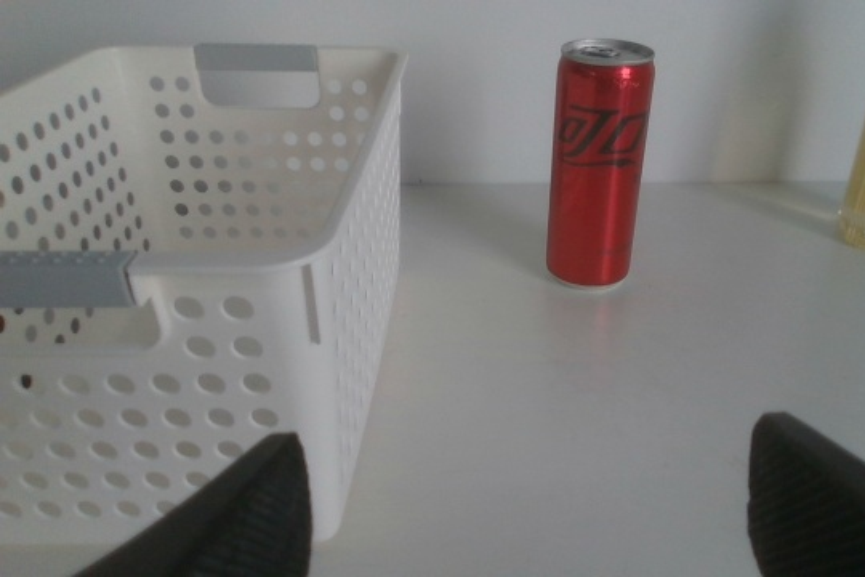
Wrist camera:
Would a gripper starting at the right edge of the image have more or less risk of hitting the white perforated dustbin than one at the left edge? less
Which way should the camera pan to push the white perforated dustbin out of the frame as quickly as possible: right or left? right
